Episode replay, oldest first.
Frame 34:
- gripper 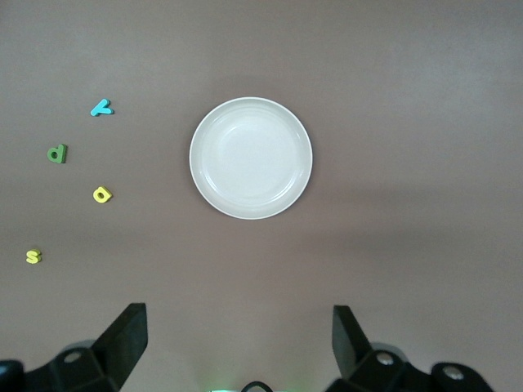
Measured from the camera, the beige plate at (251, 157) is 52.9 cm away.
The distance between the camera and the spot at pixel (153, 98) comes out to 50.8 cm.
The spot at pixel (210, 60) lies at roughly 49.5 cm from the camera.
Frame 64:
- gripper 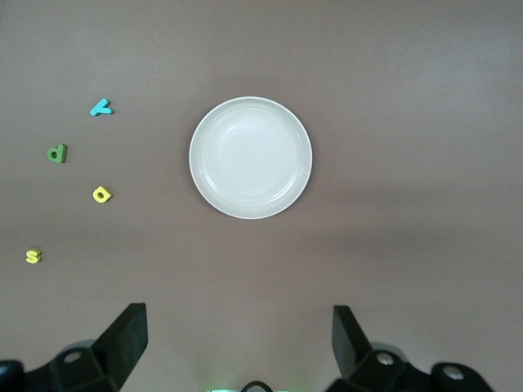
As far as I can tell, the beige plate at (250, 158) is 53.0 cm from the camera.
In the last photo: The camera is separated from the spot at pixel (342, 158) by 53.6 cm.
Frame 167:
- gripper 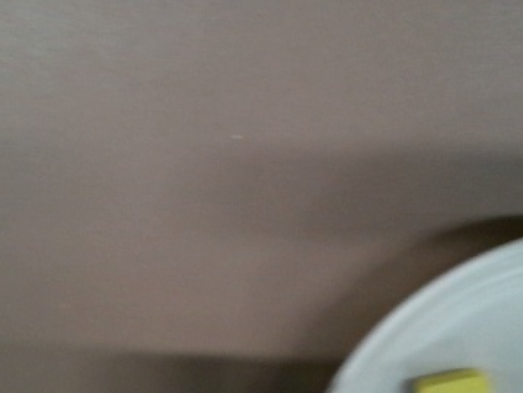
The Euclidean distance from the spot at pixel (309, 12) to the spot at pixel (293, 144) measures 4.2 cm.
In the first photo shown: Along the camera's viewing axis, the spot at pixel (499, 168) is 54.5 cm out.
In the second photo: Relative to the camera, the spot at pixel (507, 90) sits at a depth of 51.3 cm.
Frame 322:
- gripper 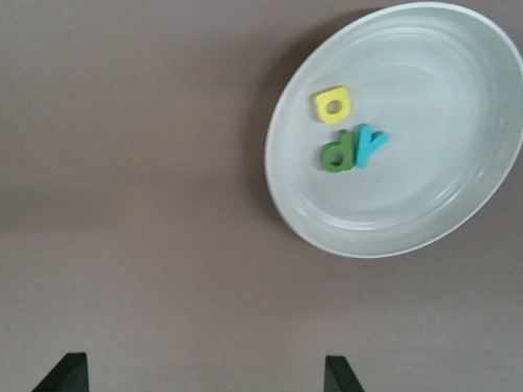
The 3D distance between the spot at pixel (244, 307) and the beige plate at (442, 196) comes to 20.9 cm.
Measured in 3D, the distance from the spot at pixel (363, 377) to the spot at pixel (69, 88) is 43.0 cm.
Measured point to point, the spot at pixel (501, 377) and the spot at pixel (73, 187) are 53.4 cm apart.
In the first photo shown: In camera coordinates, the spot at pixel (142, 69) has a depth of 49.6 cm.
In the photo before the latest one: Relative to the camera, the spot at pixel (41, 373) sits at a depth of 20.9 cm.
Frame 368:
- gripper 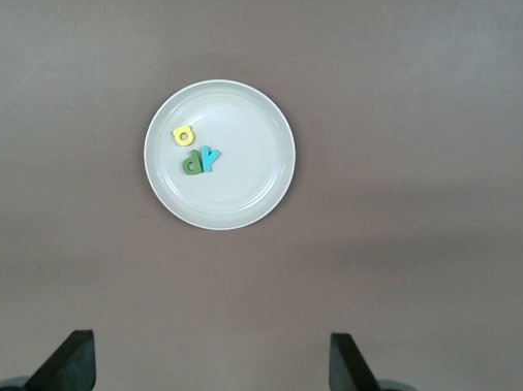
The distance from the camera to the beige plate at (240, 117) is 53.2 cm.
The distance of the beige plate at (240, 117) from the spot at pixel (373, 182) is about 20.6 cm.
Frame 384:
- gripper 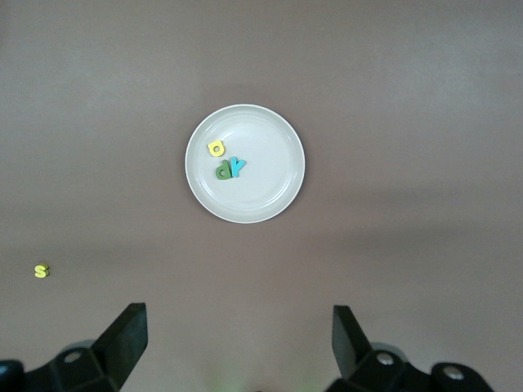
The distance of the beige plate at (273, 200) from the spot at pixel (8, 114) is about 46.9 cm.
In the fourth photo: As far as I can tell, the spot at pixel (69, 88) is 28.2 cm from the camera.
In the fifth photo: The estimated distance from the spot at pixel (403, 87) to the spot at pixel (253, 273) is 33.2 cm.
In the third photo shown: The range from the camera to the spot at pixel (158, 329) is 20.5 cm.
